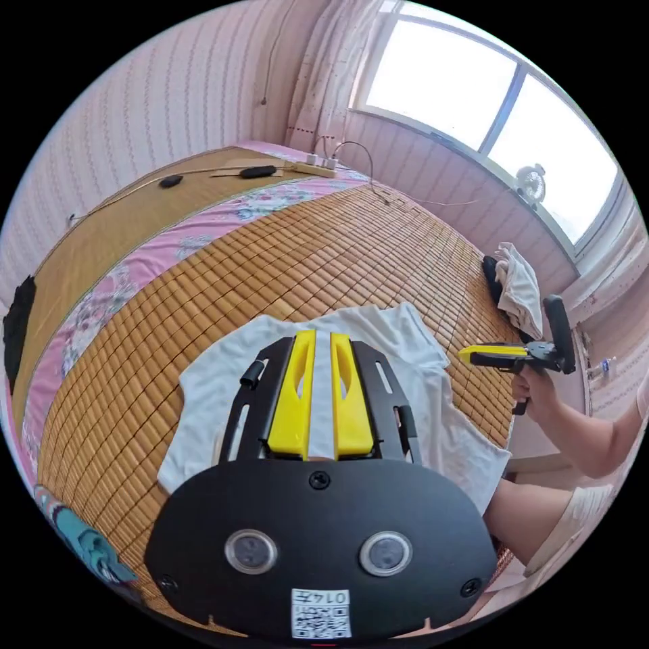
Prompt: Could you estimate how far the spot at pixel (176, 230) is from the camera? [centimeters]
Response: 36.1 cm.

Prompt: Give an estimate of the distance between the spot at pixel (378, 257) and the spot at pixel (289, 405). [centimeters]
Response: 44.4 cm.

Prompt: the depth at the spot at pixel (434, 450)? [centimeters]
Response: 24.5 cm.

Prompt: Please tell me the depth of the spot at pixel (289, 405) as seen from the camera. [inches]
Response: 2.9 in.

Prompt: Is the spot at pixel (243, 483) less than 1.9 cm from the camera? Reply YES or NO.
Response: NO.

